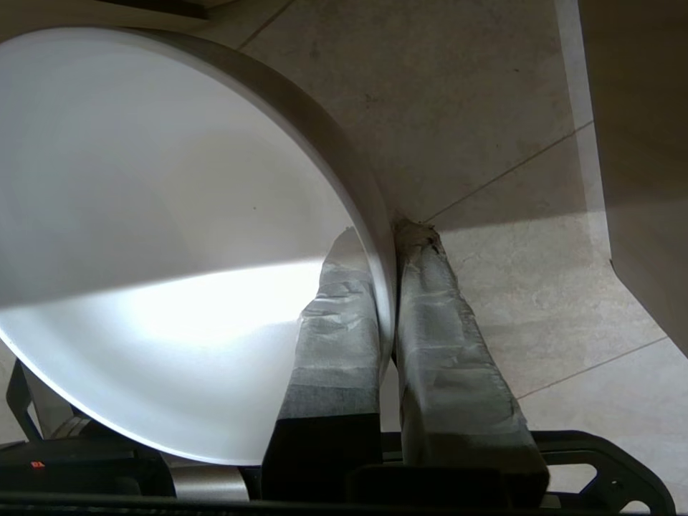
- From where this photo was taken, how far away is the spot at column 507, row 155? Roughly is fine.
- 59 cm
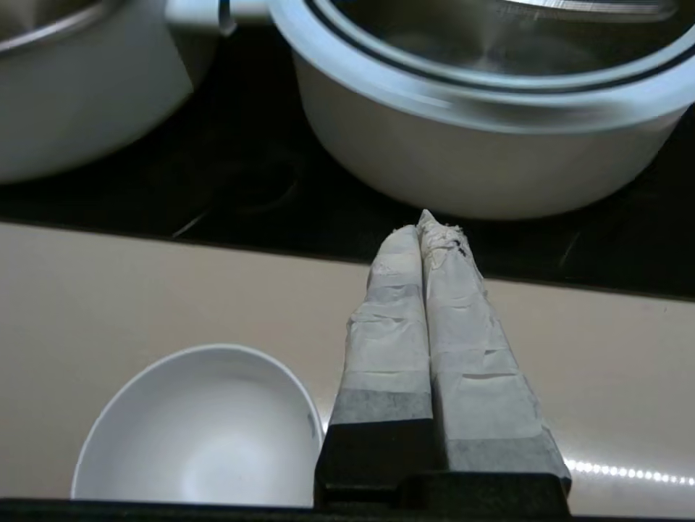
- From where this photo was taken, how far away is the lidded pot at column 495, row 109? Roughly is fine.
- 24 cm
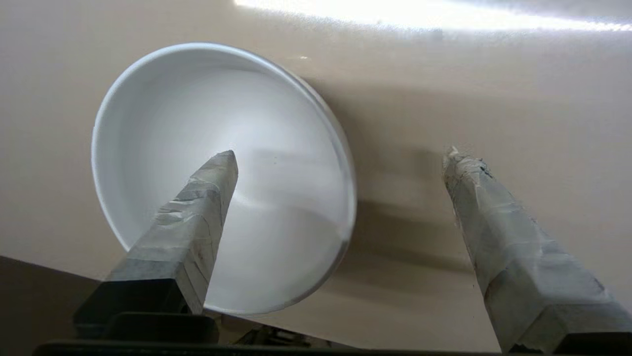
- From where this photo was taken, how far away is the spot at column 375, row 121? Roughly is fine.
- 16 cm
